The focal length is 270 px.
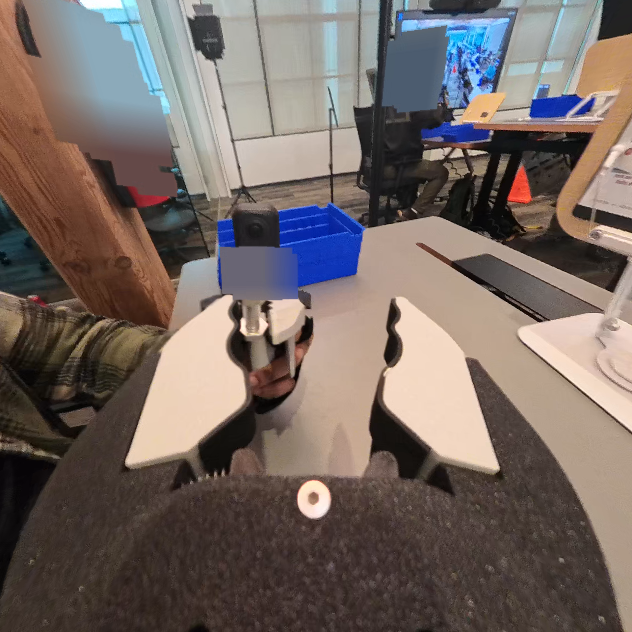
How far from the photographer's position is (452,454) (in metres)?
0.061

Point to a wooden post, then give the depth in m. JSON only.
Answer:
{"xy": [68, 222], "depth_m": 0.587}

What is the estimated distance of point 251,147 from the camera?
4394 millimetres

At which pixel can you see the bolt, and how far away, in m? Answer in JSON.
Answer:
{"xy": [251, 314], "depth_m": 0.155}

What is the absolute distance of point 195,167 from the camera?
4091mm

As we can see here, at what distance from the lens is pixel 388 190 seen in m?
2.366

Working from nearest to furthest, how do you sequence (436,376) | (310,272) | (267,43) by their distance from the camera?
(436,376) → (310,272) → (267,43)

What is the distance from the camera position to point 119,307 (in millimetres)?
723

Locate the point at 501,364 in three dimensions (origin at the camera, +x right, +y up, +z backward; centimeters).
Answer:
(25.1, -6.6, -35.8)

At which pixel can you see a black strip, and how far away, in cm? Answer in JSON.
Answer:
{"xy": [513, 283], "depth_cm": 50.6}

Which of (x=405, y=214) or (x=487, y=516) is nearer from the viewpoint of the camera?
(x=487, y=516)

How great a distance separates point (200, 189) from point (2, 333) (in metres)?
4.761

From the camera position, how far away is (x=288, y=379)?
25.9cm

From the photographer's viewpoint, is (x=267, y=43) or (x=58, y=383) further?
(x=267, y=43)

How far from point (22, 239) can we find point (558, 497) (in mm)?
4770

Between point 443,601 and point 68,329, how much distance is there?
45.8 cm

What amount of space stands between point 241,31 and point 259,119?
0.995 metres

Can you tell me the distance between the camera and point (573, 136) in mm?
1500

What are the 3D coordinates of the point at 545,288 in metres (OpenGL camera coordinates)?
(0.421, 0.050, -0.487)

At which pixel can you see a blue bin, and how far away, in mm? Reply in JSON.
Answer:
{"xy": [318, 246], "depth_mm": 501}

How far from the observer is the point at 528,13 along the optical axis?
4.384 meters
